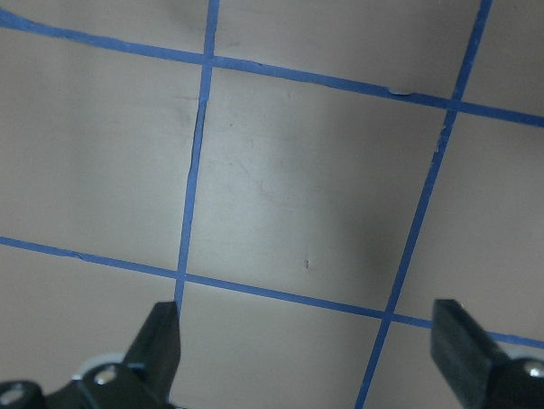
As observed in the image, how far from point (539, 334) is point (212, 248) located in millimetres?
375

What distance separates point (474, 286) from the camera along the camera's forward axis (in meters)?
0.455

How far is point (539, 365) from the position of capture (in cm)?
9.9

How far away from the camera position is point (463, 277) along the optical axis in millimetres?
453

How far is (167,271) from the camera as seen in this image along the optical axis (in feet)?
1.550

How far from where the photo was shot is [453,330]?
12.2cm

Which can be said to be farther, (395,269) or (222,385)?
(222,385)

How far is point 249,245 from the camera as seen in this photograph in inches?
18.01

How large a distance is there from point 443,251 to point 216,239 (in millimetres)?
243

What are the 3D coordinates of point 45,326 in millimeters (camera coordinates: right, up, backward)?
(-275, -148, -504)

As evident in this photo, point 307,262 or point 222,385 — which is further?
point 222,385

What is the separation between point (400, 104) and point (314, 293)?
0.221 metres

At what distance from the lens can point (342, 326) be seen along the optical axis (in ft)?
1.573

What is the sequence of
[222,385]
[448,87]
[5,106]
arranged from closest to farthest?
[448,87] → [5,106] → [222,385]

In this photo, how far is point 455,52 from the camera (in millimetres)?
391

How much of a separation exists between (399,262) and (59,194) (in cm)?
37.5

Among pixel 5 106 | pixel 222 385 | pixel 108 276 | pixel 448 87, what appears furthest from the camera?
pixel 222 385

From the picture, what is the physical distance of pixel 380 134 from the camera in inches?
16.35

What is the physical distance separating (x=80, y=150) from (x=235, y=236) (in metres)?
0.186

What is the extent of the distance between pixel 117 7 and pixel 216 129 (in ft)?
0.476

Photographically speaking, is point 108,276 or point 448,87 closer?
point 448,87

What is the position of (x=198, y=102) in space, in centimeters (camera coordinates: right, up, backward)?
(-7.3, 10.2, -41.8)

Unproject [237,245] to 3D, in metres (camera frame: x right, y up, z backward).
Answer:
(-0.038, -0.045, -0.458)
